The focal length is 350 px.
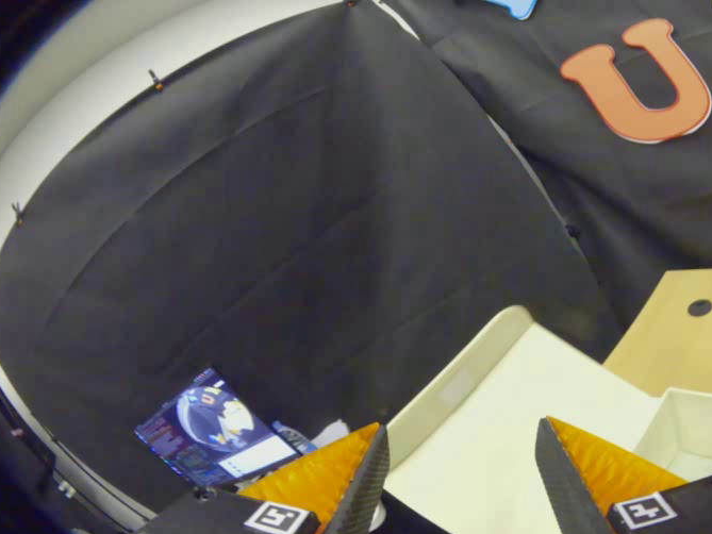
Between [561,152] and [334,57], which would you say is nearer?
[561,152]

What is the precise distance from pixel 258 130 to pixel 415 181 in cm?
51.0

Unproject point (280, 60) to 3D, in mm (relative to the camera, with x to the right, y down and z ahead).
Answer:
(-313, -778, 953)

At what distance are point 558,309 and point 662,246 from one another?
37.0cm

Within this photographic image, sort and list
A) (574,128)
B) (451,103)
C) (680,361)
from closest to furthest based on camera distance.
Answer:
(680,361)
(574,128)
(451,103)

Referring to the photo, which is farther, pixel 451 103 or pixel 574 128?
pixel 451 103

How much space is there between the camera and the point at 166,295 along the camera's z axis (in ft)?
3.124

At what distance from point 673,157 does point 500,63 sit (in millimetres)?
559

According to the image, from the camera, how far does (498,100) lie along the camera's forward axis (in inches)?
33.84

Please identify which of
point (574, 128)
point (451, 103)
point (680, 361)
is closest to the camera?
point (680, 361)

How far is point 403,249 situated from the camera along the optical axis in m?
0.926

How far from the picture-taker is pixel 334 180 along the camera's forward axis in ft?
3.104

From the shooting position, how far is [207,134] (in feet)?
3.135

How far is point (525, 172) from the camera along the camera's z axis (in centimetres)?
85.9

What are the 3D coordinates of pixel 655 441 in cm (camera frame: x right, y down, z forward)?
(28.4, 20.3, 20.7)

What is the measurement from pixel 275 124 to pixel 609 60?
0.903 metres

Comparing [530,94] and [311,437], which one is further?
[311,437]

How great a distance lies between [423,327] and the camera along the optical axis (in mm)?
924

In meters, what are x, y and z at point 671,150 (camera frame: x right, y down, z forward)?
(0.662, -0.332, 0.499)

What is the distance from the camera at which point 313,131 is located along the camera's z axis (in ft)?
3.089

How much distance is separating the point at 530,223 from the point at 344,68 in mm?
786

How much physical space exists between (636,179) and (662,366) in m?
0.534

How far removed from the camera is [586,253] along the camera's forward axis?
895mm
